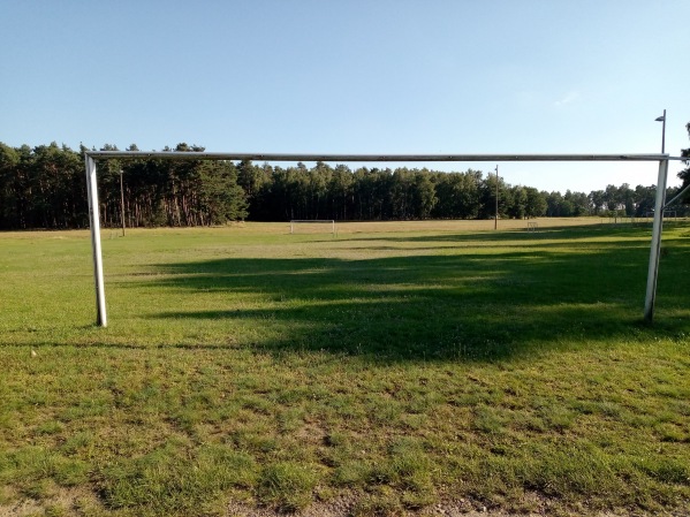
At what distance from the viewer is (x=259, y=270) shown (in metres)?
16.2

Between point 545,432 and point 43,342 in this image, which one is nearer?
point 545,432

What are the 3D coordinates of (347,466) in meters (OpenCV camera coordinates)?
(0.02, 1.63, 3.36)

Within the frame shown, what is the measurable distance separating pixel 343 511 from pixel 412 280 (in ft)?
34.2

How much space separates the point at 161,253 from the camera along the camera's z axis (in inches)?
979

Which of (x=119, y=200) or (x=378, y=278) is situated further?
(x=119, y=200)

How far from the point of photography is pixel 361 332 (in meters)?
7.12

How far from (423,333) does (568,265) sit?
12.0 meters

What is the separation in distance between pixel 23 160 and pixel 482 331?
9031 centimetres

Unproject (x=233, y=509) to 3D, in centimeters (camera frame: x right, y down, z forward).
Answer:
(-75, 169, 291)

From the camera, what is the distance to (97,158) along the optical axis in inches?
274

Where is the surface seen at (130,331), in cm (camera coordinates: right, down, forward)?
(-364, 123, 731)

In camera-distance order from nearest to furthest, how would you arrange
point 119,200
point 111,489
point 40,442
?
point 111,489 < point 40,442 < point 119,200

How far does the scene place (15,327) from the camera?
7.69 m

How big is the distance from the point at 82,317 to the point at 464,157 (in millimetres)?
7778

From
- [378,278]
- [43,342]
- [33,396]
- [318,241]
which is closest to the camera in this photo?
[33,396]

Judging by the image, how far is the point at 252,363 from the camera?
5693mm

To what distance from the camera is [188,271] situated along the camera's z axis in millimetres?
16101

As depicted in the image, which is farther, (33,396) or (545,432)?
(33,396)

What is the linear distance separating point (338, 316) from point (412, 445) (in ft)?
15.6

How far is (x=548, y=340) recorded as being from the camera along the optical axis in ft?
21.7

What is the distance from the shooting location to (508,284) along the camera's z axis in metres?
11.8

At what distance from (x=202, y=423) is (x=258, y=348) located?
2.25 meters
